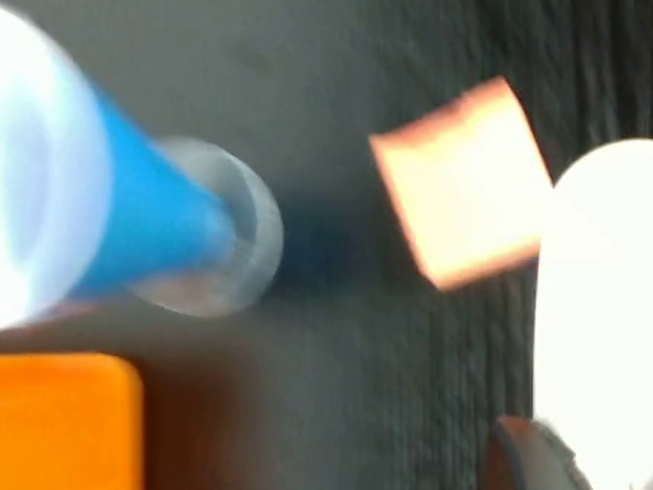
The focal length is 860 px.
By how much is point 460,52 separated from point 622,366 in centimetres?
15.6

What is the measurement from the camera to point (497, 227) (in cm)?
24.9

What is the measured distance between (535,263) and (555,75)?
0.053 meters

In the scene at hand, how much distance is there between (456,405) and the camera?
0.252 m

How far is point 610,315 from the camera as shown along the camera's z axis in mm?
116

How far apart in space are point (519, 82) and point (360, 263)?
6.8cm

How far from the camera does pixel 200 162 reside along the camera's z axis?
264 mm

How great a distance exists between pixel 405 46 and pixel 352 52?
0.051ft

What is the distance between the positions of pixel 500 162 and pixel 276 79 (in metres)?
0.072

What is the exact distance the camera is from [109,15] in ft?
0.901

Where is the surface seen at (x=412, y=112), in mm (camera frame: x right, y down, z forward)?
(25, -39, 255)

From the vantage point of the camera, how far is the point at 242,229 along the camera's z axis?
26.5 centimetres

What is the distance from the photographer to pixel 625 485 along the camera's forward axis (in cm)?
11.4

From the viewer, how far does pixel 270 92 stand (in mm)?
265

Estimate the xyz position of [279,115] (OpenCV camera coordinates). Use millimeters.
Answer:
(-14, -40, 264)

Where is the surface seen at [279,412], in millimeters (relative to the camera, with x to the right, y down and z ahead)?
(-14, 51, 262)

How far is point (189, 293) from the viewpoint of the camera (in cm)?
26.5
